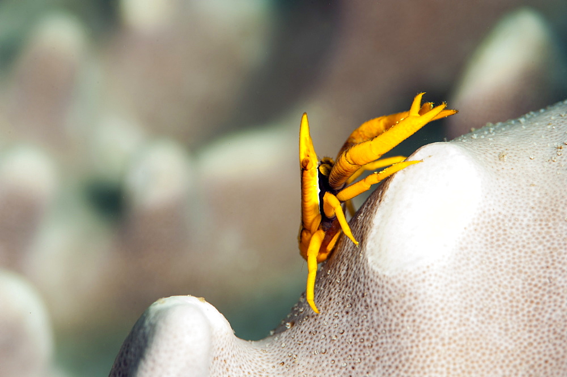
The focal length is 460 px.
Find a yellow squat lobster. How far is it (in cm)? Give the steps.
Location: (345, 172)
Opposite edges: (305, 293), (421, 93)
Size in pixels = √((421 − 305)² + (293 − 93)²) = 231 px
Real size ≈ 1.7 cm
Depth = focal length × real size ÷ size in pixels = 460 × 1.7 ÷ 231 = 3.4 cm
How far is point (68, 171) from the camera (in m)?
0.045
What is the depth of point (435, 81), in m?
0.046
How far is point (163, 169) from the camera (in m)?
0.043
